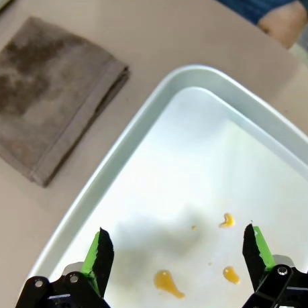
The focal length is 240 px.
<question>I'd like the distance from the camera to the cloth near column 40, row 95.
1: 25.0 centimetres
2: 12.3 centimetres</question>
<answer>1</answer>
<question>What's the spatial distance between the cloth near column 40, row 95 and pixel column 247, row 179?
1: 106.0 centimetres
2: 65.4 centimetres
3: 24.9 centimetres
4: 40.3 centimetres</question>
<answer>3</answer>
<question>What is the depth value of pixel column 185, row 162?
1: 16.6 centimetres
2: 25.4 centimetres
3: 10.9 centimetres
4: 38.8 centimetres</question>
<answer>2</answer>
<question>If I'm looking through this camera, how far away is the silver tray near column 121, row 163?
1: 24.2 centimetres
2: 56.5 centimetres
3: 15.9 centimetres
4: 37.0 centimetres</question>
<answer>1</answer>
<question>Distance between the silver tray near column 121, row 163 and pixel column 179, row 241 please
1: 9.8 centimetres
2: 20.1 centimetres
3: 40.9 centimetres</question>
<answer>1</answer>
<question>how far away is pixel column 270, row 201 from the camera in this shot
1: 49.4 centimetres
2: 25.4 centimetres
3: 13.0 centimetres</question>
<answer>2</answer>
